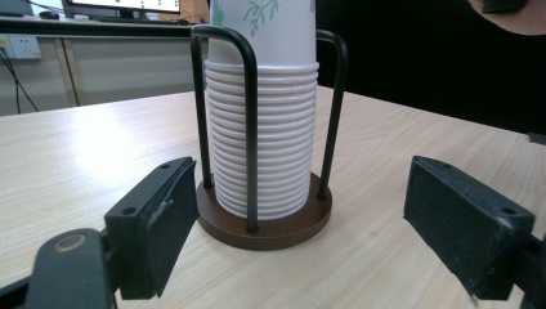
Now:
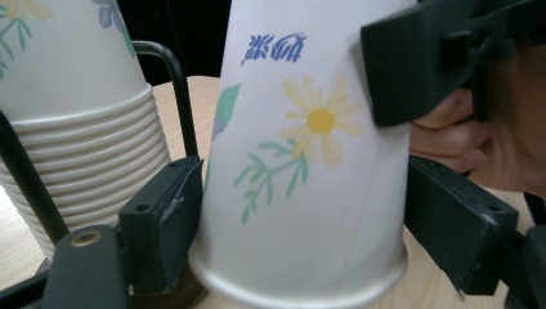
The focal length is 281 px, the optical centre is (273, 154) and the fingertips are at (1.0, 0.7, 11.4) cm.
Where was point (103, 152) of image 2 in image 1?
[290, 99]
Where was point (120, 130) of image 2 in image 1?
[302, 86]
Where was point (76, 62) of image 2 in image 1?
[293, 32]
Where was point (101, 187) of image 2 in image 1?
[281, 124]
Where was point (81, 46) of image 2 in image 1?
[298, 22]
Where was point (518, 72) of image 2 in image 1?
out of view
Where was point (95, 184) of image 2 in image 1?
[279, 121]
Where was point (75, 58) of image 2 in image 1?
[293, 29]
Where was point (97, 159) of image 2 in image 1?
[285, 102]
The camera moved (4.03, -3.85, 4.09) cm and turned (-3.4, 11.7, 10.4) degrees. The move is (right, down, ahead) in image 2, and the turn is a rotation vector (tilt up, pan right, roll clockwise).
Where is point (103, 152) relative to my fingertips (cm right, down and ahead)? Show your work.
Match in image 1: (290, 99)
Lens distortion: small
Without the rotation = (290, 99) rotated by (3.4, -11.7, -10.4) degrees = (220, 84)
Parallax in x = 220 − 103 = 117 px
Pixels from centre = 220 − 273 = -53 px
Depth = (focal length × move right − pixels from centre × move ahead) ÷ parallax = (281 × 4.03 − (-53) × 4.09) ÷ 117 = (1132.43 − (-216.77)) ÷ 117 = 1349.2 ÷ 117 = 11.5 cm
Right of the camera = (x − centre x) × depth ÷ focal length = (103 − 273) × 11.5 ÷ 281 = -7.0 cm
Down from the camera = (y − centre y) × depth ÷ focal length = (152 − 154) × 11.5 ÷ 281 = -0.1 cm
Offset = (right, down, depth) − fingertips = (-7.0, -0.1, 11.5) − (1.0, 0.7, 11.4) = (-8.0, -0.8, 0.1) cm
Between the fingers? no
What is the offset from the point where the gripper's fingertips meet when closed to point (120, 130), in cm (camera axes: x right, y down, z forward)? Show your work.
Match in image 1: (302, 86)
Lens distortion: small
Without the rotation = (302, 86) rotated by (3.4, -11.7, -10.4) degrees = (230, 69)
Parallax in x = 230 − 120 = 110 px
Pixels from centre = 230 − 273 = -43 px
Depth = (focal length × move right − pixels from centre × move ahead) ÷ parallax = (281 × 4.03 − (-43) × 4.09) ÷ 110 = (1132.43 − (-175.87)) ÷ 110 = 1308.3 ÷ 110 = 11.9 cm
Right of the camera = (x − centre x) × depth ÷ focal length = (120 − 273) × 11.9 ÷ 281 = -6.5 cm
Down from the camera = (y − centre y) × depth ÷ focal length = (130 − 154) × 11.9 ÷ 281 = -1.0 cm
Offset = (right, down, depth) − fingertips = (-6.5, -1.0, 11.9) − (1.0, 0.7, 11.4) = (-7.5, -1.7, 0.5) cm
Between the fingers? no
